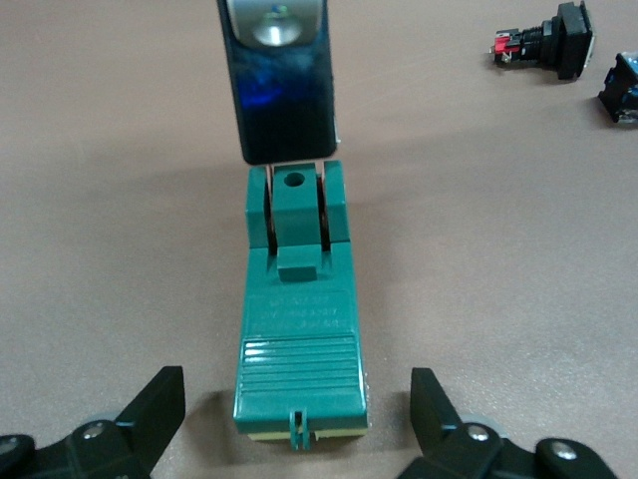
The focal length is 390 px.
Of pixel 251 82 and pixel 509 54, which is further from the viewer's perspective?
pixel 509 54

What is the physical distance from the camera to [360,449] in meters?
0.137

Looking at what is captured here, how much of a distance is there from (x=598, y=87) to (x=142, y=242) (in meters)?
0.316

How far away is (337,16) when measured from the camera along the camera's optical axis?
0.376 meters

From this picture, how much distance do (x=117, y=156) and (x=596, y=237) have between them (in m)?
0.287

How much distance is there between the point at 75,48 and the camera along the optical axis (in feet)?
1.234

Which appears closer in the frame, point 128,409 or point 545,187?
point 128,409

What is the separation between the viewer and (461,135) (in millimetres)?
246

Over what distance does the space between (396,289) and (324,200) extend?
0.181 ft

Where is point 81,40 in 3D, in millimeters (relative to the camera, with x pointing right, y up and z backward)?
(-243, 205, -386)

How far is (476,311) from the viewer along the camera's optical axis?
16.8 centimetres

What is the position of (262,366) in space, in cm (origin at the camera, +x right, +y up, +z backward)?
(-2.0, -4.1, -12.7)

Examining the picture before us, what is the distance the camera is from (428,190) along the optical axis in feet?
0.711

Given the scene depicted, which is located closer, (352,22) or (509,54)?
(509,54)

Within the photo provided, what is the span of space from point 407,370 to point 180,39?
0.370m

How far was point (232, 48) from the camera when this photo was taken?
0.130 meters

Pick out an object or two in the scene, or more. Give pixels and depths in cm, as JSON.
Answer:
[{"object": "dark green load switch", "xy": [299, 338], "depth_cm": 13.2}]

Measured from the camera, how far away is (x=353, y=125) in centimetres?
26.1
